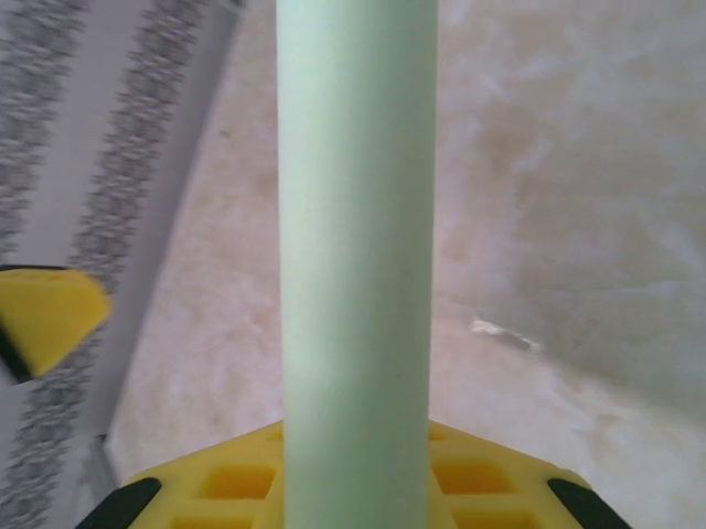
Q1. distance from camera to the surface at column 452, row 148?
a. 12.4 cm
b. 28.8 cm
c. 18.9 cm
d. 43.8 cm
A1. b. 28.8 cm

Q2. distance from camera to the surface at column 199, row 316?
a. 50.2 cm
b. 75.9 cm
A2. a. 50.2 cm

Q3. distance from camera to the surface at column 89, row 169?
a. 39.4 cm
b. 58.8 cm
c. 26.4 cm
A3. b. 58.8 cm

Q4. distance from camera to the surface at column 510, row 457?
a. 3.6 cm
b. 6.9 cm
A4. b. 6.9 cm

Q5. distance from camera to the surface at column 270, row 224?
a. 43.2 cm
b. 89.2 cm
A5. a. 43.2 cm

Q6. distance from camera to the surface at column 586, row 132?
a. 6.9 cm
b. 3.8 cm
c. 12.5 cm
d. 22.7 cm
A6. d. 22.7 cm

